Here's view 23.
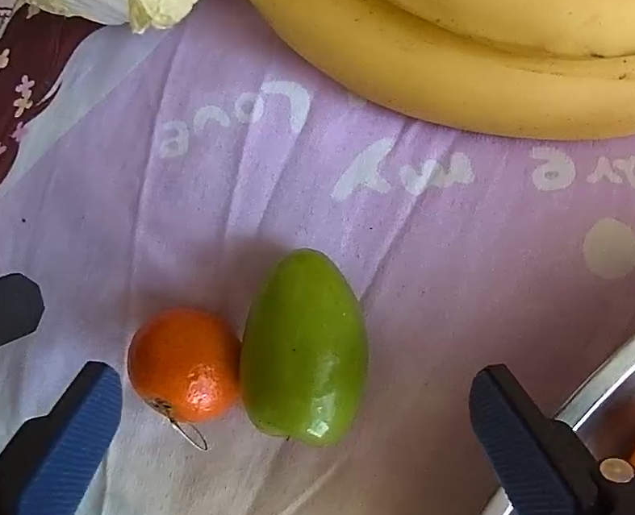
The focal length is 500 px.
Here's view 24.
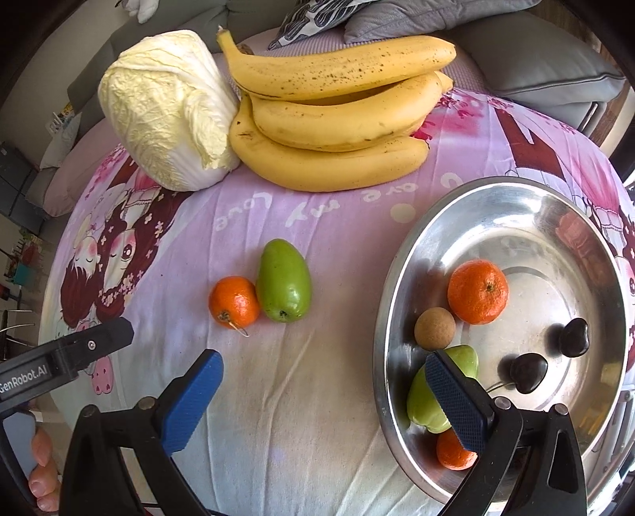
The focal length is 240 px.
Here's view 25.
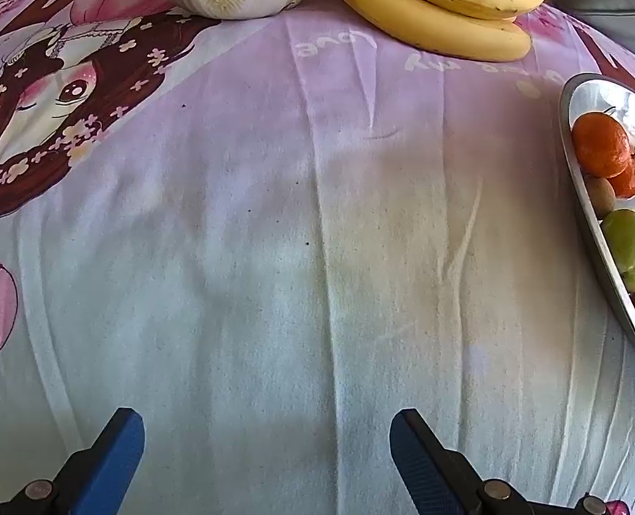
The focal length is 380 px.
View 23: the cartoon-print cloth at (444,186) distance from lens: 15 centimetres.
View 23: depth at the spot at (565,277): 14 centimetres.
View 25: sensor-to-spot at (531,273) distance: 16 centimetres.
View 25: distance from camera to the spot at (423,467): 9 centimetres.
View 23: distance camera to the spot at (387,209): 16 centimetres.
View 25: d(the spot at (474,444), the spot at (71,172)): 23 centimetres.
